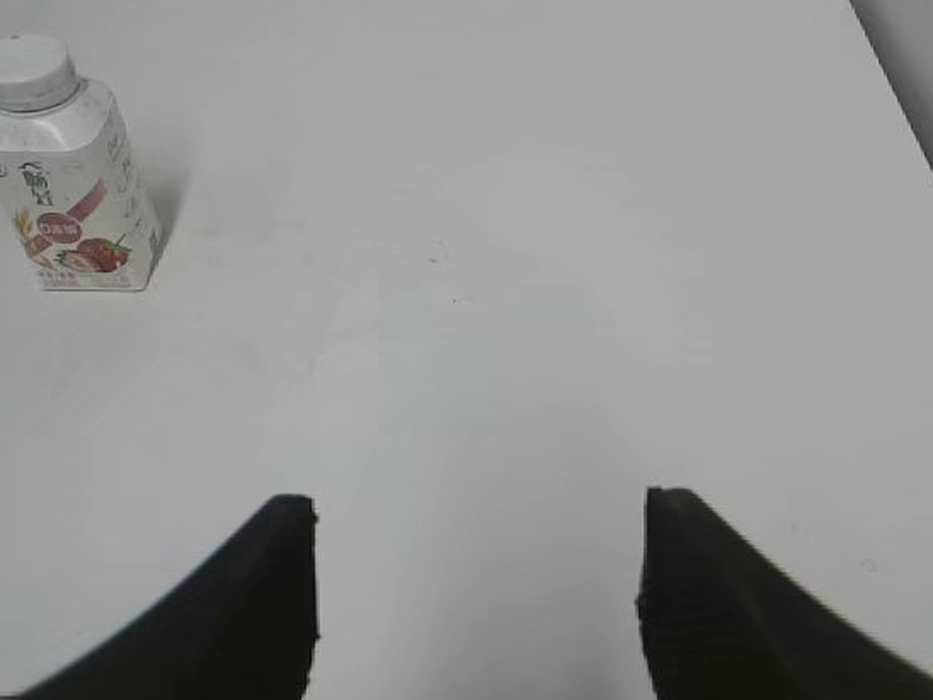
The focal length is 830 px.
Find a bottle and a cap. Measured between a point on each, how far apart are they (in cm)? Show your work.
Bottle: at (50, 137), depth ~ 36.8 cm
Cap: at (28, 75), depth ~ 35.3 cm
Difference in the image plane ~ 2.1 cm
Depth difference = 36.8 - 35.3 = 1.5 cm
Distance = sqrt(difference in the image plane**2 + depth difference**2) = sqrt(2.1**2 + 1.5**2) = 2.6 cm
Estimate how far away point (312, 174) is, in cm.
51.7
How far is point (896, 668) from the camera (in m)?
0.076
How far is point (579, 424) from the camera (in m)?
0.415
